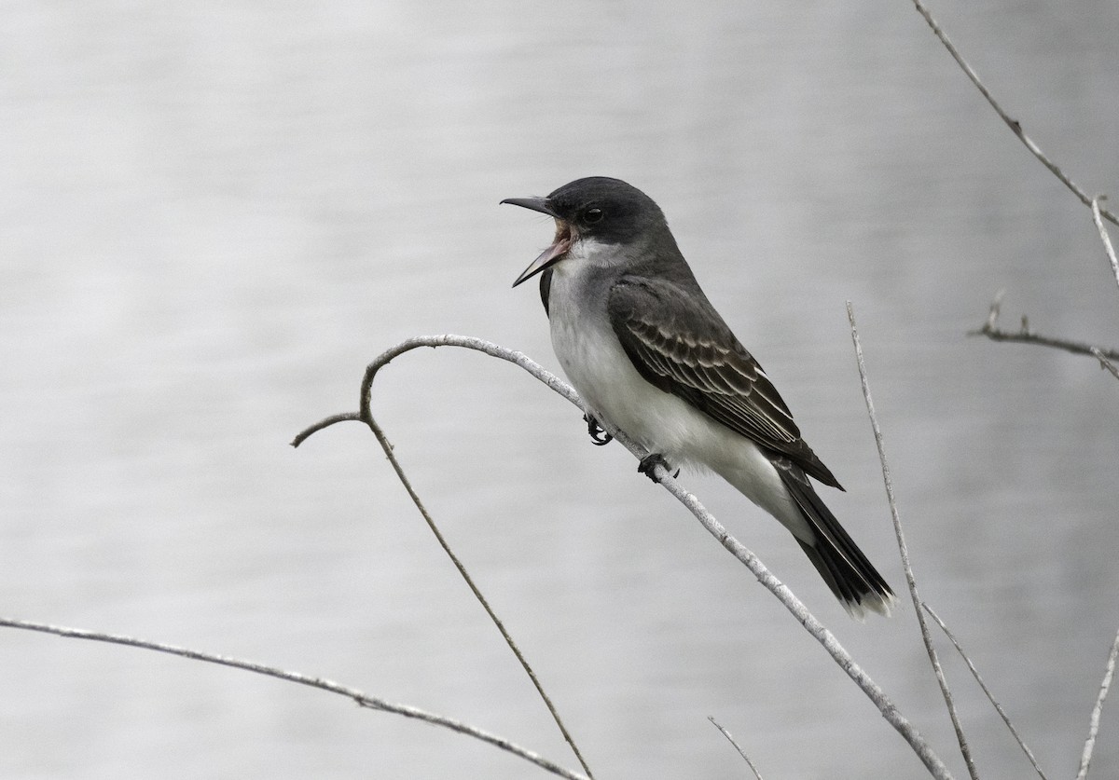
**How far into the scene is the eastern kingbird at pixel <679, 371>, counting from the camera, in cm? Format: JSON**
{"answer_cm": 57.6}

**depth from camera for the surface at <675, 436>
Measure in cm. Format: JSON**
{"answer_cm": 58.2}

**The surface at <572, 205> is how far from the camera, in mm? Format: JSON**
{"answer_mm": 580}

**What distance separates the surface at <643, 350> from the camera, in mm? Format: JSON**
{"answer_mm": 570}

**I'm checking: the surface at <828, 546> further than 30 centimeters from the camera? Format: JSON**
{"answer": true}

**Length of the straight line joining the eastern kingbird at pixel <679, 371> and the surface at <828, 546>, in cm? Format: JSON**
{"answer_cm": 7.6}

